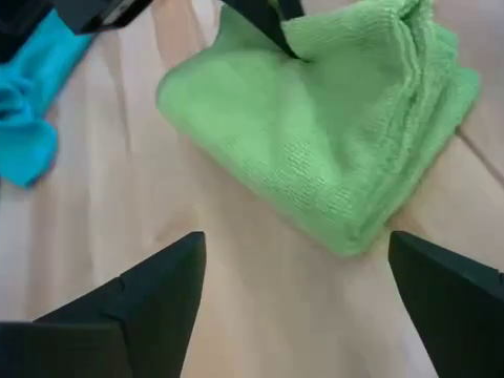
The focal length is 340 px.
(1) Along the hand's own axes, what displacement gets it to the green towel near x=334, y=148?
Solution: 1.7 centimetres right, 1.8 centimetres up and 5.8 centimetres forward.
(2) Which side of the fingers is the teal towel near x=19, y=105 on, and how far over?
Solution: 27.8 centimetres left.
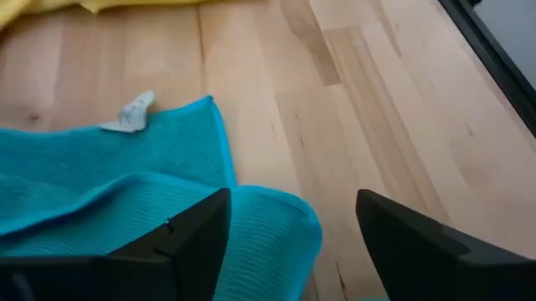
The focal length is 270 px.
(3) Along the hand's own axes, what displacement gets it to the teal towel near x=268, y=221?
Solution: 1.1 centimetres left, 2.1 centimetres down and 1.6 centimetres forward.
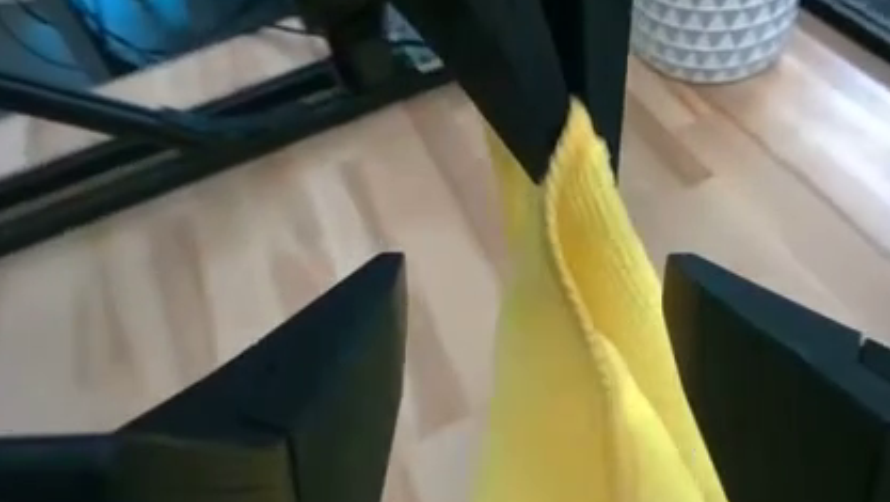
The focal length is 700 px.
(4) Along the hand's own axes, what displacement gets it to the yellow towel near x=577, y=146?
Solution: 0.6 centimetres right, 1.4 centimetres up and 2.6 centimetres forward.
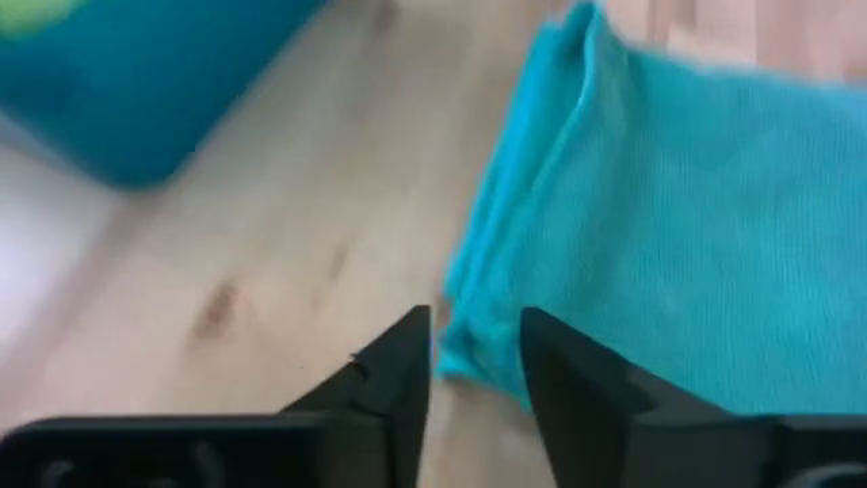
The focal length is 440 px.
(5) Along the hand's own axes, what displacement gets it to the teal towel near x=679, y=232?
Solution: 7.0 centimetres right, 1.1 centimetres up and 4.1 centimetres forward.
